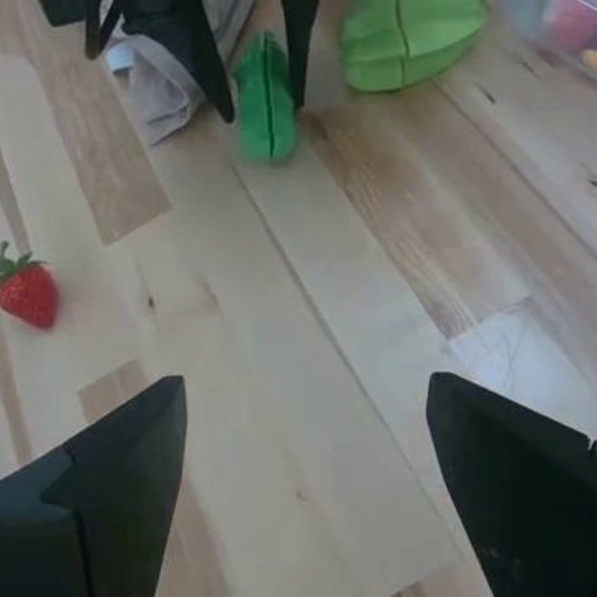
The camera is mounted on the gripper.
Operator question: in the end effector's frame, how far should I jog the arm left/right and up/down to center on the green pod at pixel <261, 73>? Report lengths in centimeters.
left 0.9 centimeters and up 6.9 centimeters
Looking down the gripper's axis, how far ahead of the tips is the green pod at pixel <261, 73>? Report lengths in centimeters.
23.1 centimeters
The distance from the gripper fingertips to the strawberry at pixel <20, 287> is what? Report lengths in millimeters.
231 millimeters
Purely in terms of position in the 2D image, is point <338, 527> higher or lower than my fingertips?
lower
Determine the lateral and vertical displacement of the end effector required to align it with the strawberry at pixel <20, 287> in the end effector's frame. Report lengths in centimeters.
left 14.0 centimeters and down 4.0 centimeters
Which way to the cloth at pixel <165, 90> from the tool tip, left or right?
left
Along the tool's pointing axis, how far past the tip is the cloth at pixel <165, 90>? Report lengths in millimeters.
263 millimeters
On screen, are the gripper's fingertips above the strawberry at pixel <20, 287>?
no
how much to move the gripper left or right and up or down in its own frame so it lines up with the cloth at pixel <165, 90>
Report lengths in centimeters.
left 6.9 centimeters and up 6.1 centimeters
